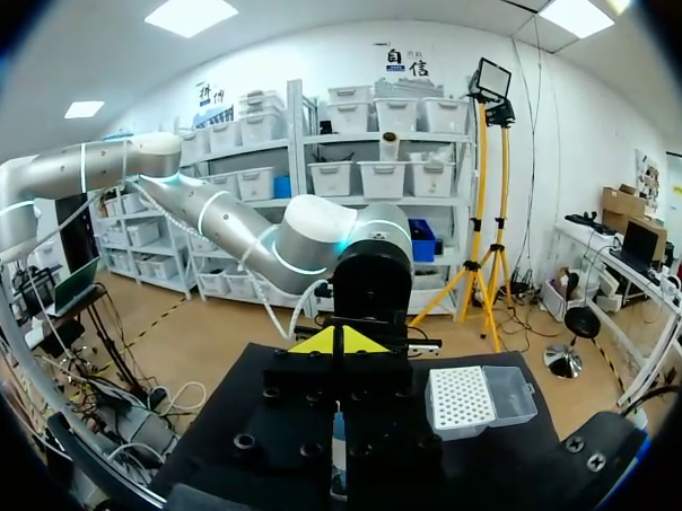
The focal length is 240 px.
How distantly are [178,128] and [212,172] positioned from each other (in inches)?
24.86

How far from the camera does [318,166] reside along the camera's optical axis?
1.472m

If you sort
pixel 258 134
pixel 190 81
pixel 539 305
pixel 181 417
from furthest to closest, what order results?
pixel 190 81 > pixel 539 305 > pixel 258 134 > pixel 181 417

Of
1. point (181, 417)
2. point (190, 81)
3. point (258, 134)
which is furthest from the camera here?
point (190, 81)

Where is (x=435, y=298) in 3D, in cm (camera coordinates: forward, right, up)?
(157.2, 66.3, -30.7)

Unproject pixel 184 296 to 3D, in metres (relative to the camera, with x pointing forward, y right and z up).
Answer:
(2.186, -1.712, -0.468)

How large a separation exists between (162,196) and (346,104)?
1.364 metres

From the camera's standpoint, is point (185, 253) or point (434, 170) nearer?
point (434, 170)

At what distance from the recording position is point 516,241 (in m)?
1.839

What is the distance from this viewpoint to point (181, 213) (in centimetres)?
38.4

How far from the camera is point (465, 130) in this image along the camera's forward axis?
48.96 inches

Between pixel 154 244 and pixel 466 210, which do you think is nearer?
pixel 466 210

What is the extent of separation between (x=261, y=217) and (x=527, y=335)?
2001 millimetres

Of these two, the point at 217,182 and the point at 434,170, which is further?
the point at 217,182

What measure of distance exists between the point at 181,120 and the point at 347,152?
2.095 m

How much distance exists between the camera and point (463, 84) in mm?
1450

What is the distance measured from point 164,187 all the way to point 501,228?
1.847m

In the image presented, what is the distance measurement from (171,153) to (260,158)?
1761 mm

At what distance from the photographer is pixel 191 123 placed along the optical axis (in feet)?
6.533

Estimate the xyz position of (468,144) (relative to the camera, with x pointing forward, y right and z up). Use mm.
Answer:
(1431, 936, 799)

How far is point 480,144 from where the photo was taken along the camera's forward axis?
3.895 feet

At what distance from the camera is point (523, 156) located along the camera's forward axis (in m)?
1.546

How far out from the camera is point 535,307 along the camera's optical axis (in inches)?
64.52
